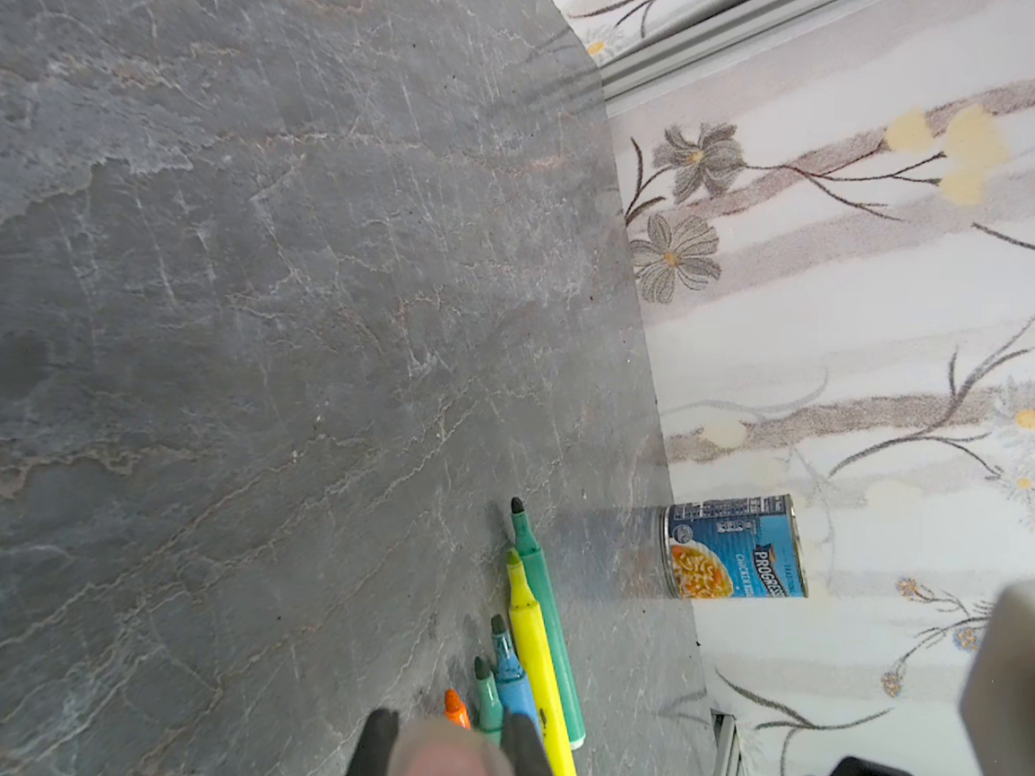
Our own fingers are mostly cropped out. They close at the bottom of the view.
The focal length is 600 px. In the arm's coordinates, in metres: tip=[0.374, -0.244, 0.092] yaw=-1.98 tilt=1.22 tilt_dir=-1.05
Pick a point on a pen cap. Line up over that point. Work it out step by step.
Pen cap: at (448, 769)
Spot straight below the gripper: (448, 742)
Error right in the image ≈ -0.014 m
Error up in the image ≈ -0.001 m
Image right, in the arm's axes = (cos(yaw), sin(yaw)) = (cos(-1.98), sin(-1.98)) = (-0.398, -0.917)
Image up, in the arm's axes = (-sin(yaw), cos(yaw)) = (0.917, -0.398)
Move = error right × image right + error up × image up = -0.014 × (-0.398, -0.917) + (-0.001) × (0.917, -0.398) = (0.005, 0.013) m
Target = tip + move = (0.374, -0.244) + (0.005, 0.013) = (0.379, -0.231) m
Distance to move = √(0.005² + 0.013²) = 0.014 m
Lined up to begin with (within 0.02 m)? 0.014 < 0.02, so yes
